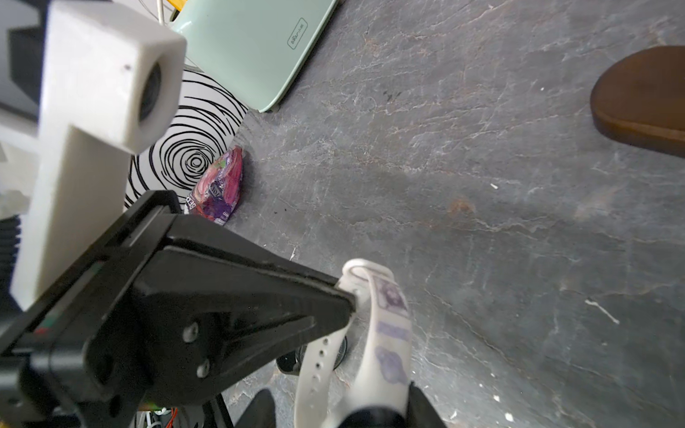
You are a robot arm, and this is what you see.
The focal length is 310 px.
1. the depth at point 246,251? Answer in mm. Format: JSON
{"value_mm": 127}
2. Estimate depth: point 95,35. Answer in mm. Format: JSON
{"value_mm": 71}
3. Checking: how far is point 456,411 from my camera right now? Answer in mm. Format: JSON
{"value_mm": 179}
4. Need the closer of point 252,136 and point 139,329 to the camera. Format: JSON
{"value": "point 139,329"}
